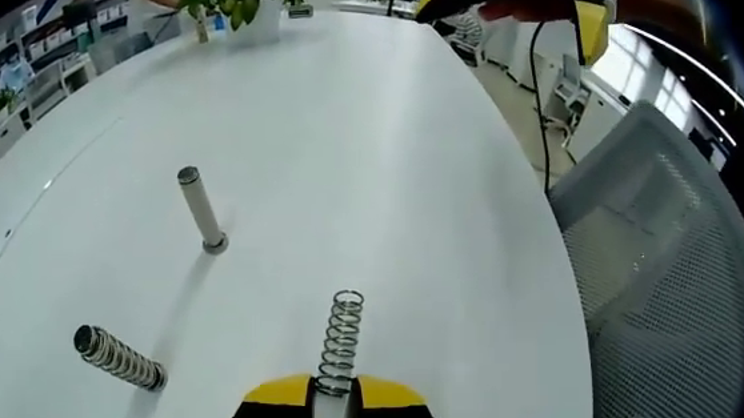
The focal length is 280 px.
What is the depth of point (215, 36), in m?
0.686
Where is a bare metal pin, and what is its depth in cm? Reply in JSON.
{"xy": [202, 210], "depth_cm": 13.7}
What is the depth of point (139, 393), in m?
0.105
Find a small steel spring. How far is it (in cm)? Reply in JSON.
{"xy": [342, 340], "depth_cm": 13.2}
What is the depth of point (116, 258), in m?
0.152
